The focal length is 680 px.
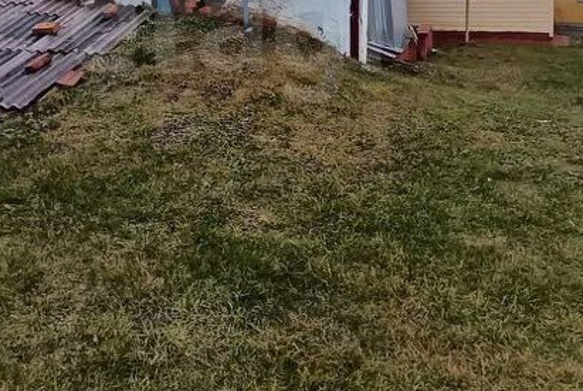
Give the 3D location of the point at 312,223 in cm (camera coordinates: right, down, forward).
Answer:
(12, 16, 446)

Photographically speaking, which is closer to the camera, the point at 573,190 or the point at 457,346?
the point at 457,346

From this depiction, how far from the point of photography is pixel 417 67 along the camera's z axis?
398 inches

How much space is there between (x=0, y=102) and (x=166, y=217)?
259 cm

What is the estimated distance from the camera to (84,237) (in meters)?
4.07

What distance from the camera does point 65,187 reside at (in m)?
4.71

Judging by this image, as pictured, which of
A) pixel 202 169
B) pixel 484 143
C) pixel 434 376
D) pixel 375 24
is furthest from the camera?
pixel 375 24

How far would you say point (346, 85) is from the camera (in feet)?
24.0

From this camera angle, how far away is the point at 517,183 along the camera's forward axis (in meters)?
5.42

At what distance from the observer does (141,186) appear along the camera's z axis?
4.80 meters

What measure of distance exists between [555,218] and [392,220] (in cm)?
110

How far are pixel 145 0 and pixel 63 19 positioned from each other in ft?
3.90

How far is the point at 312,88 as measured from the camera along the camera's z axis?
22.8 ft

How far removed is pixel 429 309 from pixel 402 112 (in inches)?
148

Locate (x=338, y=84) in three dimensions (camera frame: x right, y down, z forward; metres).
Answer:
(0.49, -1.20, 7.26)

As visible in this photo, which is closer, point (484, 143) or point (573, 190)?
point (573, 190)

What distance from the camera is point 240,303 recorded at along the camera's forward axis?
3.47 metres

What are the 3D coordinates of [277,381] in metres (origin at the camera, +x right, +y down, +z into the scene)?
(-0.07, 0.73, 2.89)

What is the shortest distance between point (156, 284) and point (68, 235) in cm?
81

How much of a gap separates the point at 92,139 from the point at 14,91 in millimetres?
1312

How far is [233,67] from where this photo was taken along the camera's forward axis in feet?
23.0

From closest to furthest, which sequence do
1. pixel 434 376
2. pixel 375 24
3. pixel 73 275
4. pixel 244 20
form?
pixel 434 376 → pixel 73 275 → pixel 244 20 → pixel 375 24

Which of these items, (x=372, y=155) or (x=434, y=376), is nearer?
(x=434, y=376)
